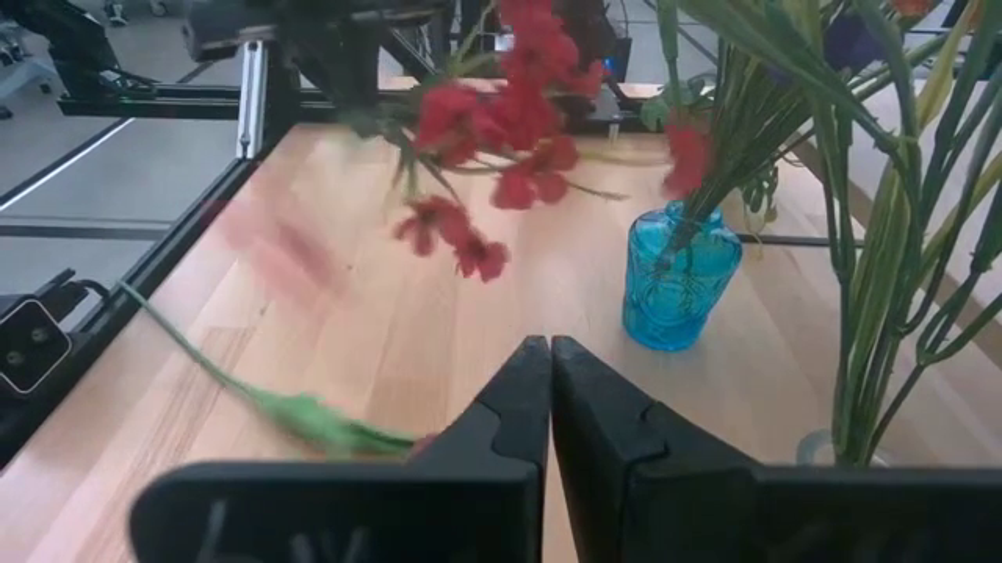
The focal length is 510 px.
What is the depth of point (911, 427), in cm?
30.3
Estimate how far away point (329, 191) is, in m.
0.500
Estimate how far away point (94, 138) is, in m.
2.335
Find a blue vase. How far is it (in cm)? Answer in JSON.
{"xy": [677, 279], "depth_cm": 31.6}
